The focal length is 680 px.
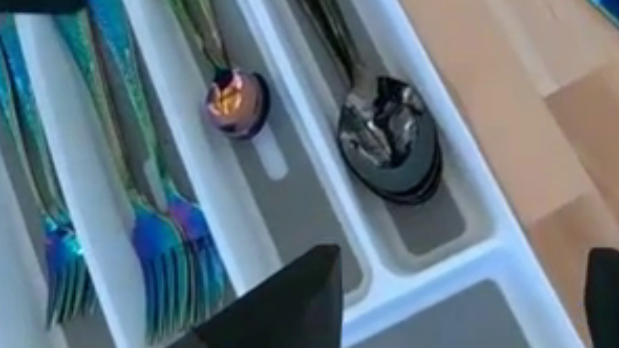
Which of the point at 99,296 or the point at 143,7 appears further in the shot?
the point at 143,7

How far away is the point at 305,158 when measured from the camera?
35.5cm

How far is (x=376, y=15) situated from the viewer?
339 mm

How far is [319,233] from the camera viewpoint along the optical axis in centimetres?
34.6

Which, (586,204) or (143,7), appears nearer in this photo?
(586,204)

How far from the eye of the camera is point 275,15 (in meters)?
0.37

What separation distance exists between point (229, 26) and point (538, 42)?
0.544 feet

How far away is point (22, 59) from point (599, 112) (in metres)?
0.32

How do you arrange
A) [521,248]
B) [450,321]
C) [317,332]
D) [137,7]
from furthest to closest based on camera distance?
[137,7]
[450,321]
[521,248]
[317,332]

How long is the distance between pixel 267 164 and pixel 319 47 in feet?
0.22

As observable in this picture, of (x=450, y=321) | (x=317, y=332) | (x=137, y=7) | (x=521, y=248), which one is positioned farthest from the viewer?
(x=137, y=7)

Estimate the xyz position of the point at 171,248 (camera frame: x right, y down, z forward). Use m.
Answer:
(-0.067, 0.037, 0.354)

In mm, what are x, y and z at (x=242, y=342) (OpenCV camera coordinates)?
(-7, 17, 73)

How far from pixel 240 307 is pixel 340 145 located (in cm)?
25.4

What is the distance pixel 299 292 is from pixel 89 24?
13.67 inches

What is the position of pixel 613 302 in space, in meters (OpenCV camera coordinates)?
(0.042, 0.018, 0.091)

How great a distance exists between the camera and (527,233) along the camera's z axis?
1.073 ft

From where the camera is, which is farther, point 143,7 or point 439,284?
point 143,7

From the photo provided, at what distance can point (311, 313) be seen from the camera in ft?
0.27

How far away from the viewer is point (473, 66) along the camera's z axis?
34.9cm

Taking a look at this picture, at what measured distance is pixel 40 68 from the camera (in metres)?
0.39

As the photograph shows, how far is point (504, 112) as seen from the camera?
34.1 centimetres

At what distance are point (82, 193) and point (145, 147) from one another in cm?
4.0
